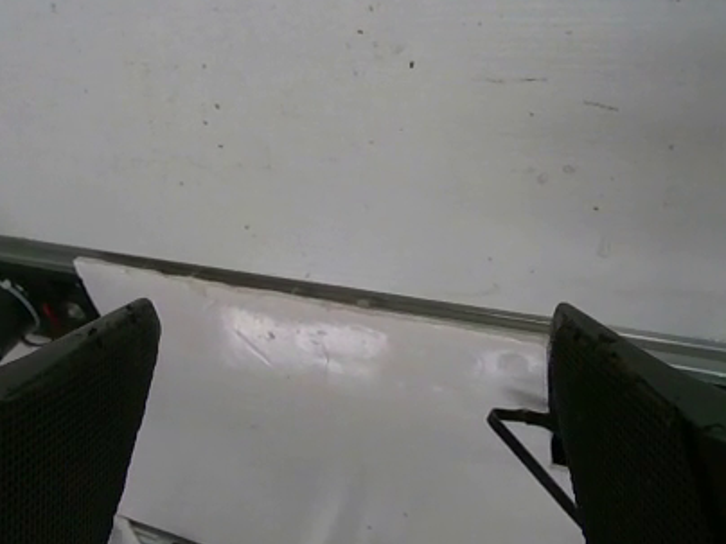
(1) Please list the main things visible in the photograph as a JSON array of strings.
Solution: ["white speckled surface", "metal rail", "glossy white panel", "black textured gripper fingers", "thin black bent rod"]
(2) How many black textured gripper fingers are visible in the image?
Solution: Two.
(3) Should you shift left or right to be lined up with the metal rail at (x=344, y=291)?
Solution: left
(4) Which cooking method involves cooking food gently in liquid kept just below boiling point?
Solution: Simmering.
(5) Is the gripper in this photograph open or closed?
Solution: It is open.
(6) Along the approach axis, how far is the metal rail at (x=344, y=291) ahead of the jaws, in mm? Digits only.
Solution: 201
